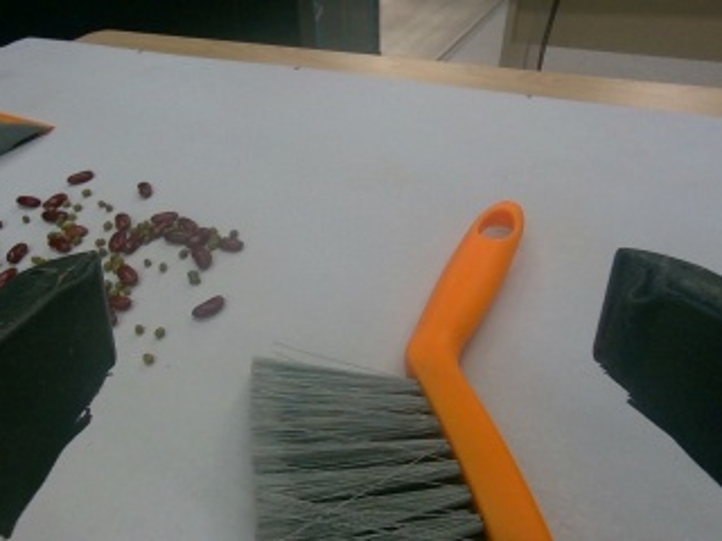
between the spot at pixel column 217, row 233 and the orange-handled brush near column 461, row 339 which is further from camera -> the spot at pixel column 217, row 233
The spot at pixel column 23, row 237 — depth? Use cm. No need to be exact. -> roughly 27cm
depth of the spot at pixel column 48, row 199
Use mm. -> roughly 298mm
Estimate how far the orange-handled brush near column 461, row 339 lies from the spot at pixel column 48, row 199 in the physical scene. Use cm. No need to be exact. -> roughly 27cm
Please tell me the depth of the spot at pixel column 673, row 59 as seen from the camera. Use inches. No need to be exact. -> roughly 51in
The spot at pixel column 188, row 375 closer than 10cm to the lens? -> no
